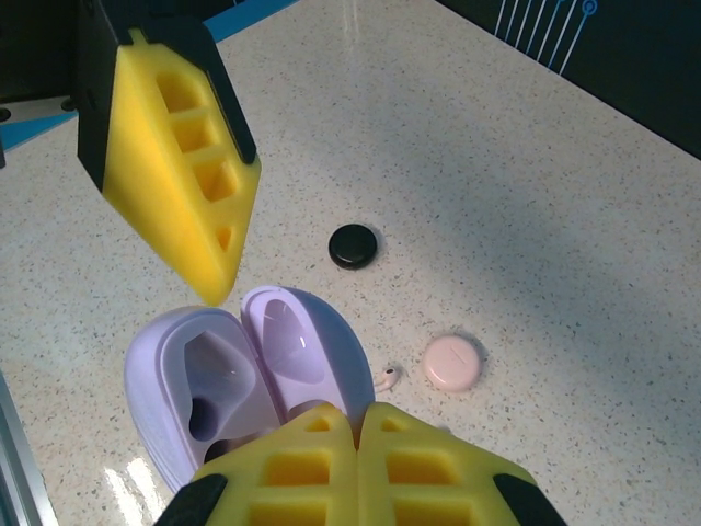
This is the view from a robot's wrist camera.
Operator: Could you estimate how far the spot at [305, 81] is from the camera?
A. 839mm
B. 570mm
C. 1237mm
Robot: B
Operator: What depth would a depth sensor at the camera report for the spot at [183, 79]?
A. 231mm
B. 503mm
C. 107mm
D. 49mm
Robot: C
Operator: Distance of the spot at [366, 447] from the lens?
A. 143mm
B. 70mm
Robot: B
Operator: I want to know how far the spot at [519, 369] is from the camera.
A. 375mm
B. 219mm
Robot: A
Operator: Camera-to-spot at [262, 34] range?
A. 1280mm
B. 625mm
Robot: B
Operator: Tell me the distance from the viewpoint to the spot at [49, 341].
A. 2588mm
B. 1408mm
C. 766mm
D. 417mm
Robot: D
